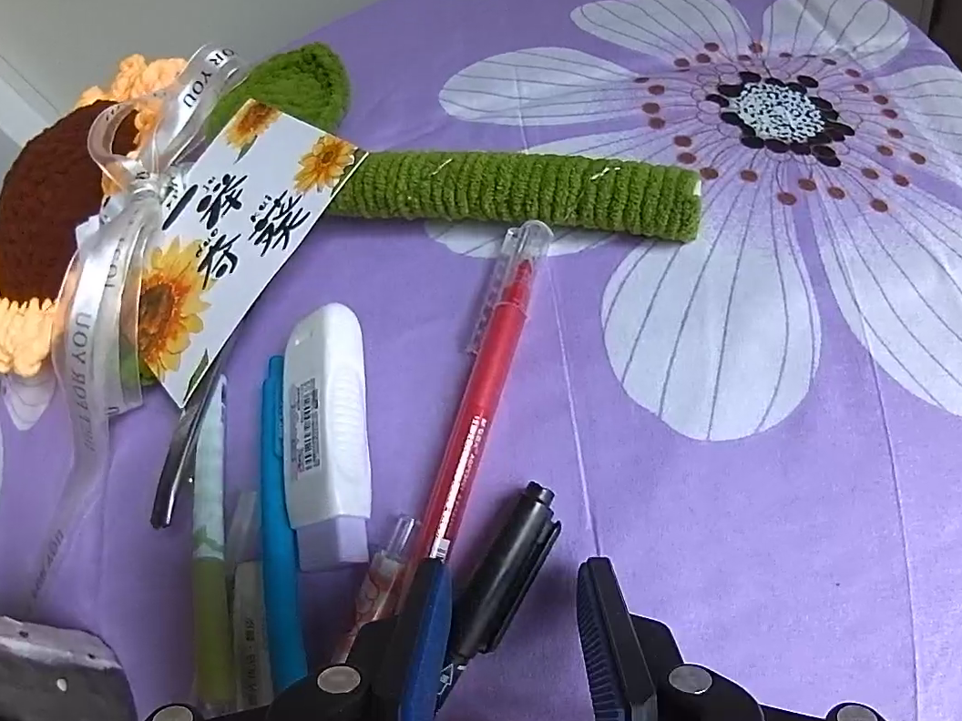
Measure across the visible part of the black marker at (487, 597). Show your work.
Actual size ≈ 1.4 cm
Edges: (466, 586), (515, 613)
Apparent size = √((515 - 466)² + (613 - 586)²) = 56 px
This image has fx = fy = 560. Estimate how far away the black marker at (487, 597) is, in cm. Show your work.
Distance from the camera = focal length × actual size / apparent size = 560 × 1.4 / 56 = 14.0 cm
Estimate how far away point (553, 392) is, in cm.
15.3
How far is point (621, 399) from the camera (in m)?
0.147
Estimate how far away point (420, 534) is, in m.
0.143
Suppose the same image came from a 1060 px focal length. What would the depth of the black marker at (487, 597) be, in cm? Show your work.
Distance from the camera = focal length × actual size / apparent size = 1060 × 1.4 / 56 = 26.5 cm
